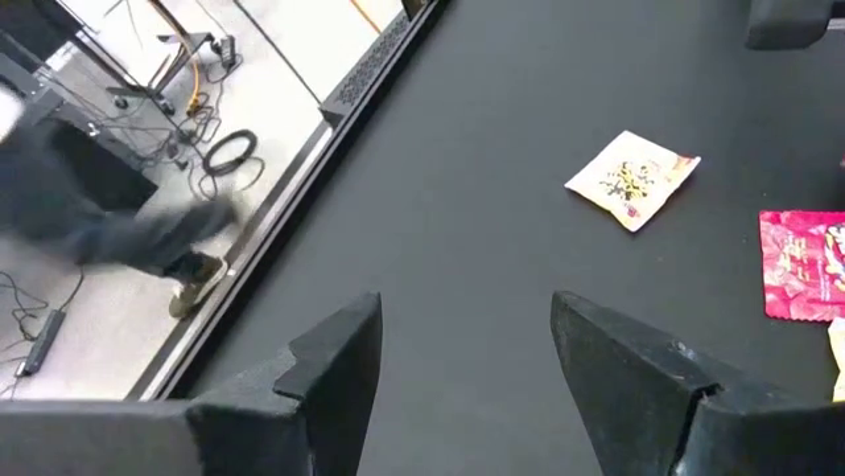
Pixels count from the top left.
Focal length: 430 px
<question>If this photo were rotated 90 degrees counterclockwise, would the red packet near x=802, y=236 be below or above the yellow packet near x=629, y=179?</question>
<answer>above</answer>
<question>Is pulling the yellow packet near x=629, y=179 to the left in the photo a way to move it away from the red packet near x=802, y=236?</question>
<answer>yes</answer>
